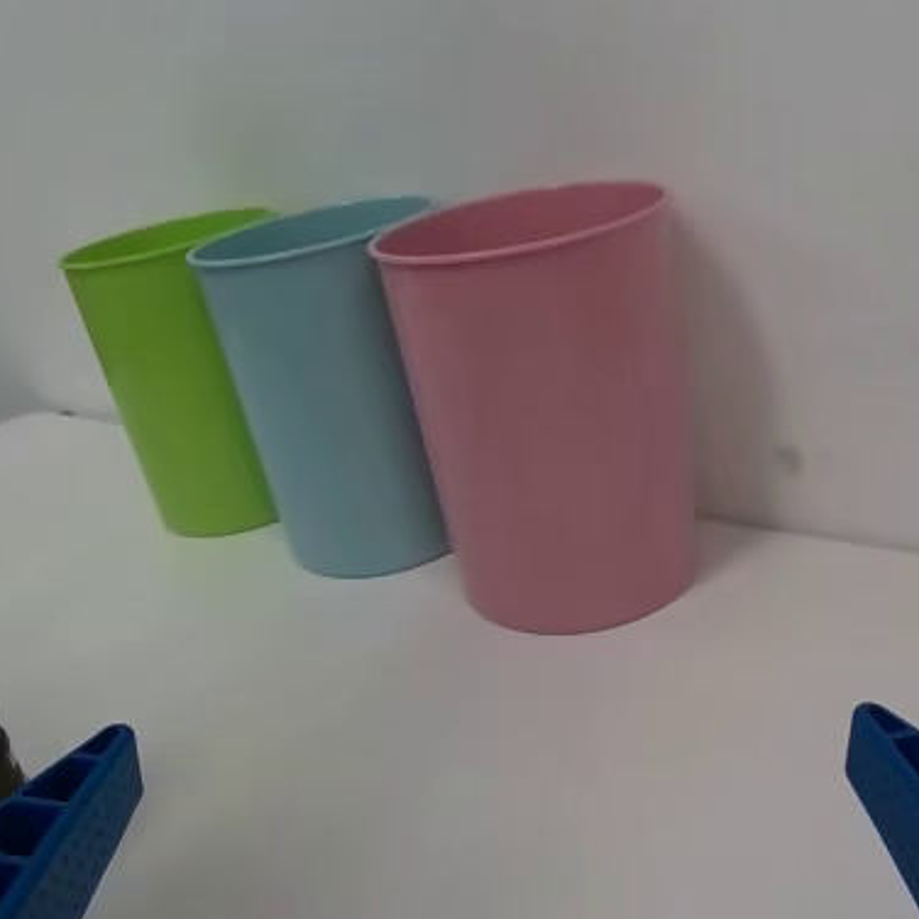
Determine whether the pink bin at <546, 370> is narrower than 30 cm. Yes or no?
yes
Which is the more distant of the light blue bin at <309, 343> and the pink bin at <546, 370>?
the light blue bin
How long is the pink bin at <546, 370> physically? Roughly is fine.
around 26 cm
